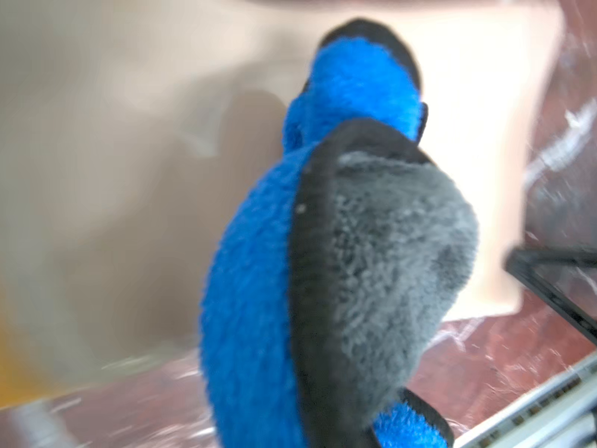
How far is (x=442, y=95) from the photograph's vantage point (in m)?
0.150

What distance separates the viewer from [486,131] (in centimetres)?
16.0

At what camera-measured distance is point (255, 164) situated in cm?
13.6

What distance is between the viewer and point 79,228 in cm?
12.6

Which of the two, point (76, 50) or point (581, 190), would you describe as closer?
point (76, 50)

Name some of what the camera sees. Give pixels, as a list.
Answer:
- blue cloth (253, 271)

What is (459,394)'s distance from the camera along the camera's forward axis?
18.5 centimetres

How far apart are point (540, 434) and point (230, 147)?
0.342 metres

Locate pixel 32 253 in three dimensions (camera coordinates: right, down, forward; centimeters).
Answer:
(-12.2, 1.3, 12.4)

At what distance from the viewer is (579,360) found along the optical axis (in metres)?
0.208

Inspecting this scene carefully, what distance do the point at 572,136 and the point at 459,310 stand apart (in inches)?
5.92

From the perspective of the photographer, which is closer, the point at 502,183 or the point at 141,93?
the point at 141,93

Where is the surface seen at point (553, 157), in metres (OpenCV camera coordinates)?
(0.190, -0.046, 0.173)

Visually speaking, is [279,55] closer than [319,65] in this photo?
No

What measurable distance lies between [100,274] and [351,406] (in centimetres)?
13.6

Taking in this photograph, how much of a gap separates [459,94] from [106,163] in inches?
7.92

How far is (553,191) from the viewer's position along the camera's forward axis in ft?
0.582

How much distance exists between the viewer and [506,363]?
7.47 inches
